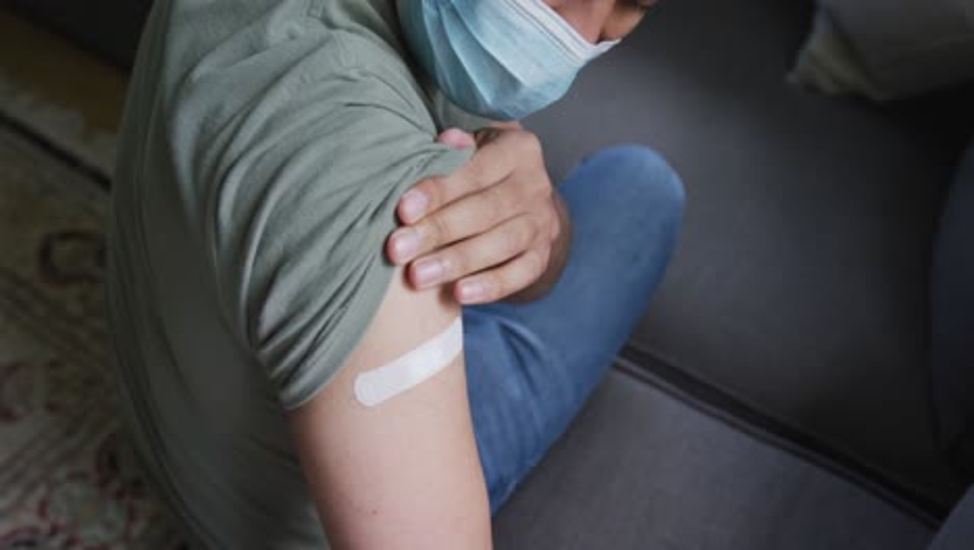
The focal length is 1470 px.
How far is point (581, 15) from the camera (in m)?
0.914
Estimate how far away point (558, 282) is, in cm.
118.3
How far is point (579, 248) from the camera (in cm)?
120.8
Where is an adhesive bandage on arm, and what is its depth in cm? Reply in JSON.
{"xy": [411, 367], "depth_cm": 82.6}
